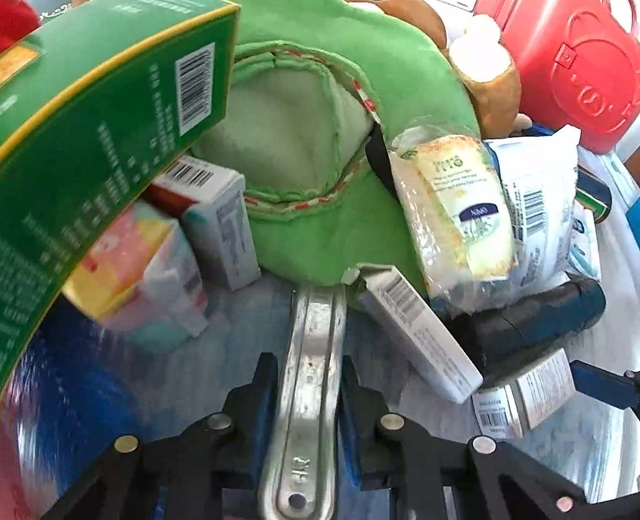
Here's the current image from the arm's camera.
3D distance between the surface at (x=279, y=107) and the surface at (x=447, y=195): 0.081 m
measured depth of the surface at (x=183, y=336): 0.127 m
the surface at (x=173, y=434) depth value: 0.113 m
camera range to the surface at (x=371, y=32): 0.129 m
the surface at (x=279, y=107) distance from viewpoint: 0.121 m
